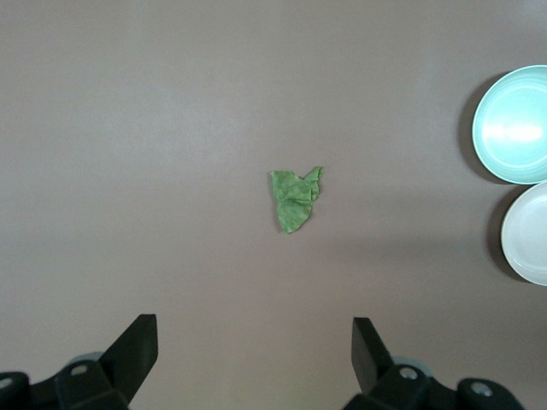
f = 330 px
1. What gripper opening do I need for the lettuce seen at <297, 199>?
roughly 0.077 m
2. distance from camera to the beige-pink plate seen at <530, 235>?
0.602 m from the camera.
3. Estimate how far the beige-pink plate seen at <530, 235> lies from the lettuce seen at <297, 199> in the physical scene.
I'd say 0.433 m.
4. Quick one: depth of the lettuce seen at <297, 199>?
Maybe 0.610 m.
